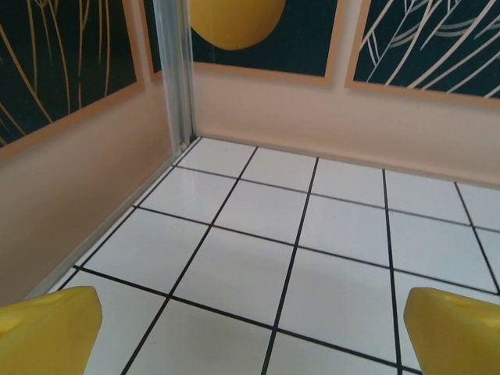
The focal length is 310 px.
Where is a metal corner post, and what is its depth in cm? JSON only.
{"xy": [176, 74], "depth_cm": 50.4}
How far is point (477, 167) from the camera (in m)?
0.46
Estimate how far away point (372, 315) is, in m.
0.27
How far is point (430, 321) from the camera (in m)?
0.08
